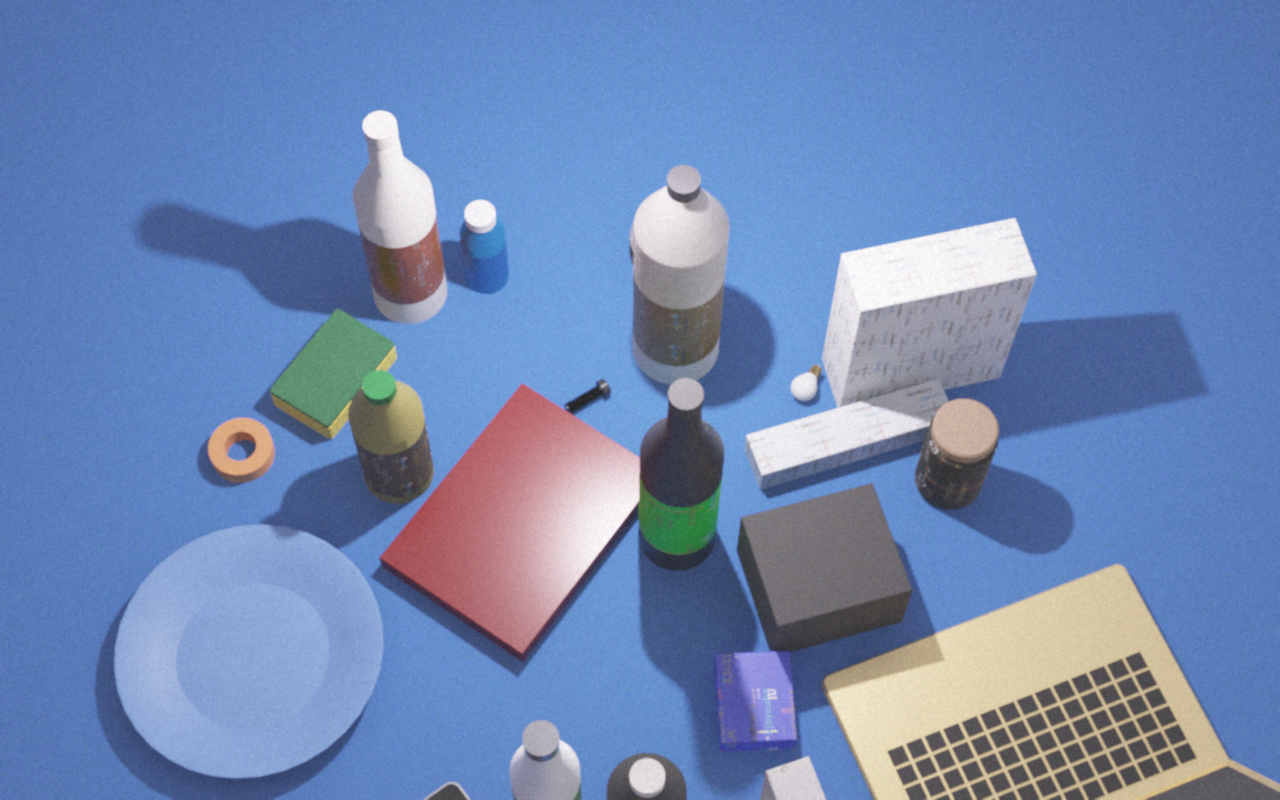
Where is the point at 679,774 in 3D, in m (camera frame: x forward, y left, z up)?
(1.751, -0.034, -0.323)

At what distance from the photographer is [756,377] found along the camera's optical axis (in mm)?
2056

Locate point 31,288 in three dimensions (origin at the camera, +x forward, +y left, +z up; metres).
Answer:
(2.096, 0.629, 0.115)

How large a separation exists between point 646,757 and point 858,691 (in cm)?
24.7

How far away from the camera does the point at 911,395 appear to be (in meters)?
2.009

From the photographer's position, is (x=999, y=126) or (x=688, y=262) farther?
(x=999, y=126)

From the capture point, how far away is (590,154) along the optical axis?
2177mm

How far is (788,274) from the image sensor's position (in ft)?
6.926

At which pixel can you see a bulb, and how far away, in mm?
(806, 384), 2024 mm

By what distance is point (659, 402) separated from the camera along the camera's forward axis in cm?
204.2

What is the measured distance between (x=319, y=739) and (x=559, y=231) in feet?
1.961

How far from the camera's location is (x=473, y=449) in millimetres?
1990

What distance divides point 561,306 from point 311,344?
0.259m

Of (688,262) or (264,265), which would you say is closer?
(688,262)

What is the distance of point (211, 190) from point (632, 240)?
45.5 cm

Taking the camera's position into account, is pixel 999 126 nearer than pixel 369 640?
No

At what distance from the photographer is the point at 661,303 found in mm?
1911

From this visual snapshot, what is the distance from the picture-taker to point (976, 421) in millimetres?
1899
